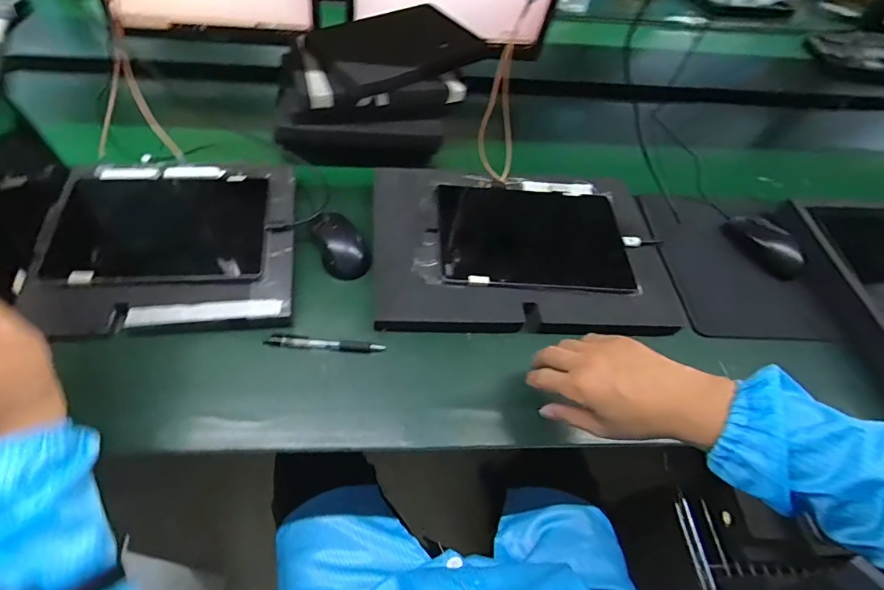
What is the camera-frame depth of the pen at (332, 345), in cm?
54.1
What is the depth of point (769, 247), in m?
0.661
